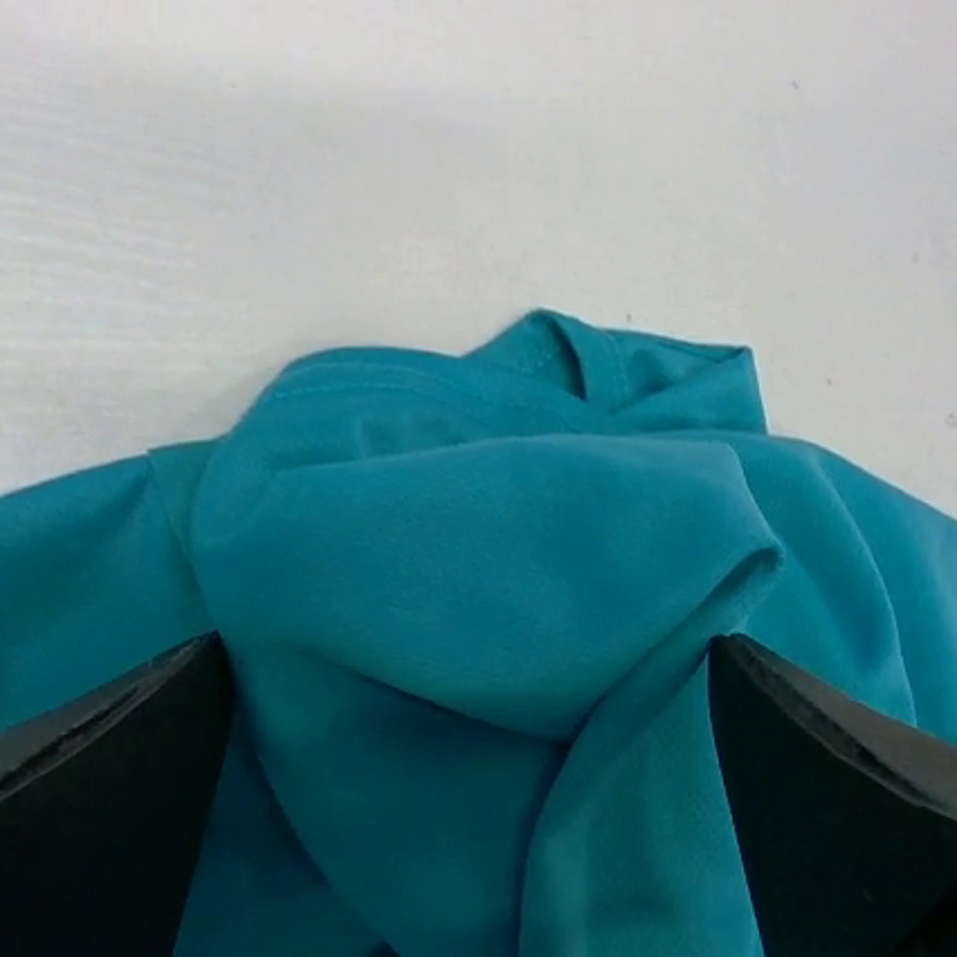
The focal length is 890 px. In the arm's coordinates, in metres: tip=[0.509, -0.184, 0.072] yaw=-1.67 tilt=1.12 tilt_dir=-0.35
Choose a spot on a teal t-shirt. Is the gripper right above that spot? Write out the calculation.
Teal t-shirt: at (488, 517)
Spot straight below the gripper: (473, 650)
Error right in the picture ≈ 0.001 m
Error up in the picture ≈ 0.022 m
Picture right, in the arm's axes = (cos(yaw), sin(yaw)) = (cos(-1.67), sin(-1.67)) = (-0.099, -0.995)
Picture up, in the arm's axes = (-sin(yaw), cos(yaw)) = (0.995, -0.099)
Move = error right · picture right + error up · picture up = 0.001 · (-0.099, -0.995) + 0.022 · (0.995, -0.099) = (0.022, -0.003) m
New position = tip + move = (0.509, -0.184) + (0.022, -0.003) = (0.531, -0.187) m
Length of the move = √(0.022² + (-0.003)²) = 0.022 m
Lined up (within 0.02 m)? 0.022 ≥ 0.02, so no
